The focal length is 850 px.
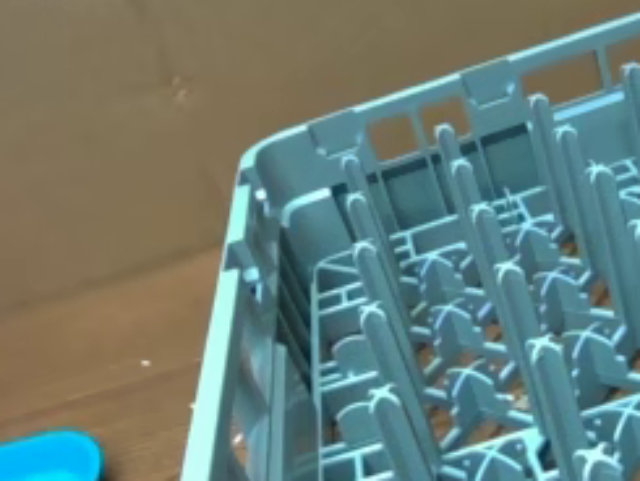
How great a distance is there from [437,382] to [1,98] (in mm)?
385

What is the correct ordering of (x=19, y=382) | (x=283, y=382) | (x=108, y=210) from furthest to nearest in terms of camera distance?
1. (x=108, y=210)
2. (x=19, y=382)
3. (x=283, y=382)

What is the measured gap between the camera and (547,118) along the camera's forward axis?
462mm

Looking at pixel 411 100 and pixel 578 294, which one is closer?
pixel 578 294

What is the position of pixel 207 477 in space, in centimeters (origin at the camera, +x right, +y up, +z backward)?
(-3.1, -6.6, -24.5)

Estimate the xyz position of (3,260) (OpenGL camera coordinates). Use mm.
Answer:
(-241, -14, -675)

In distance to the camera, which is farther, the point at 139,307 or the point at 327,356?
the point at 139,307

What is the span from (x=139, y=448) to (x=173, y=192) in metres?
0.23

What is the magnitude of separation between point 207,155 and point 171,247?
0.271ft

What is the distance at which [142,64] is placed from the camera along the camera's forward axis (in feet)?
1.95

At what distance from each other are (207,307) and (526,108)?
0.805 ft

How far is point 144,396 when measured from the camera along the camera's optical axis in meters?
0.50

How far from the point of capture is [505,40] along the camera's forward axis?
57.3 cm

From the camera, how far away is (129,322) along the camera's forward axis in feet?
1.96

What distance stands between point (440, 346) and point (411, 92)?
0.521 feet

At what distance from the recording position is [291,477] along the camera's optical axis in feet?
1.04

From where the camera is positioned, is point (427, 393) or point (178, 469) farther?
point (178, 469)

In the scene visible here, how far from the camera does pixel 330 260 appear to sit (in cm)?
51.5

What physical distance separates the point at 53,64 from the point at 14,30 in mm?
33

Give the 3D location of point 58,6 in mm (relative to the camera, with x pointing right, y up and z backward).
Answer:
(-174, 157, -579)

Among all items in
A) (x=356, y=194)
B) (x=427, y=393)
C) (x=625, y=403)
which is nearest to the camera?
(x=625, y=403)

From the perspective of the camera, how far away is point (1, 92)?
2.001 feet

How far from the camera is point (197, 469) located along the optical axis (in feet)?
0.82
